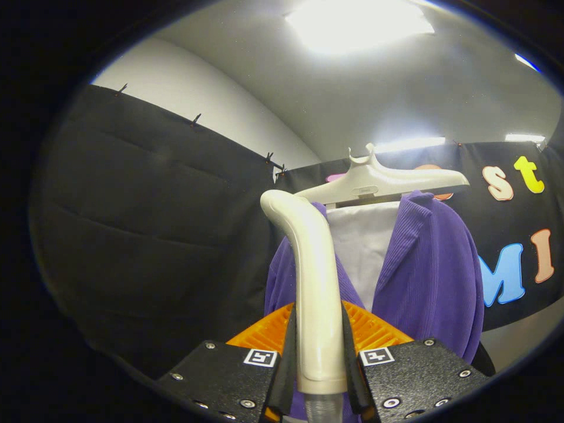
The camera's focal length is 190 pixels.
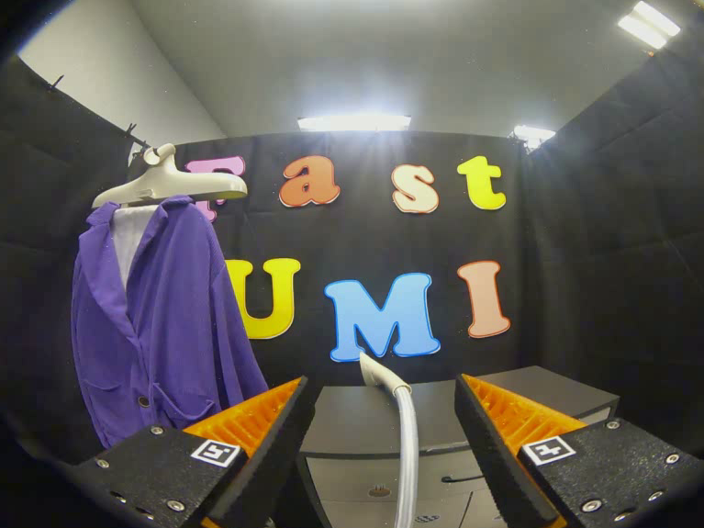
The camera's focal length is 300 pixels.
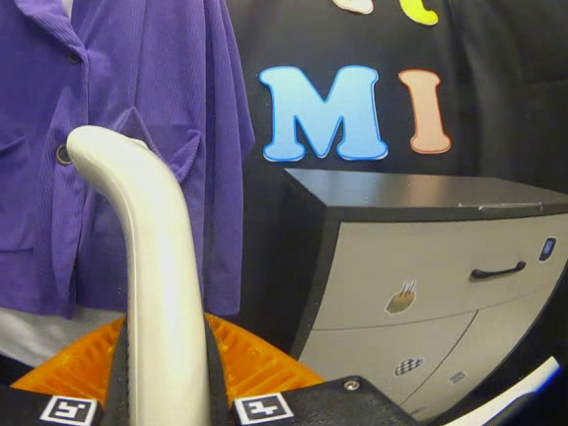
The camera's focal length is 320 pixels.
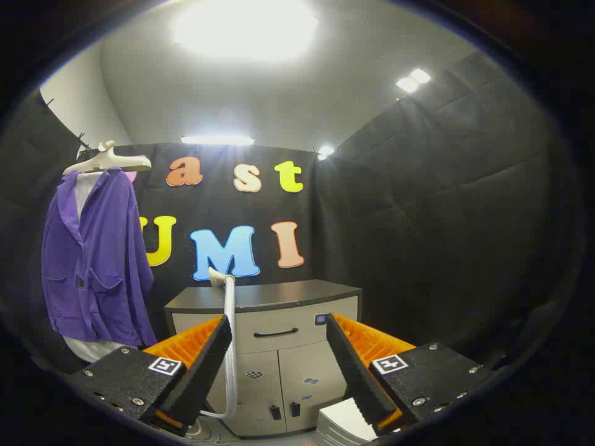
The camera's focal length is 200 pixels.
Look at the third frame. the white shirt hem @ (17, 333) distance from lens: 27.9 cm
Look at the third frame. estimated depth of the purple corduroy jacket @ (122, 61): 25.6 cm
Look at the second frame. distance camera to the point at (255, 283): 99.1 cm
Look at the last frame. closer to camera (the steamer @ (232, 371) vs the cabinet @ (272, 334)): The steamer
